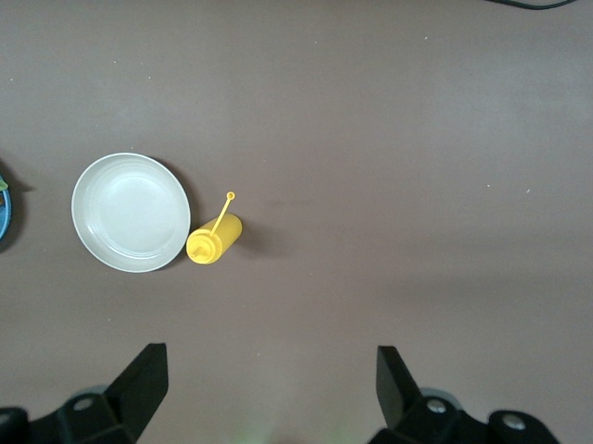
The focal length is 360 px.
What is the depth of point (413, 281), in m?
0.607
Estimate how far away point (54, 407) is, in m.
0.687
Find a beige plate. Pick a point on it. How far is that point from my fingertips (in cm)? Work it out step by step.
Where the fingertips would meet: pixel (275, 353), depth ~ 16.4 cm
Beige plate: pixel (132, 213), depth ~ 60.4 cm
Ahead = object depth - fingertip depth = 60.4 - 16.4 = 44.0 cm
Right of the fingertips ~ -27.1 cm
Down from the fingertips ~ -7.7 cm
Distance = sqrt(ahead**2 + right**2 + down**2) = sqrt(44.0**2 + (-27.1)**2 + (-7.7)**2) = 52.2 cm
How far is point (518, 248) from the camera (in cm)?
58.9
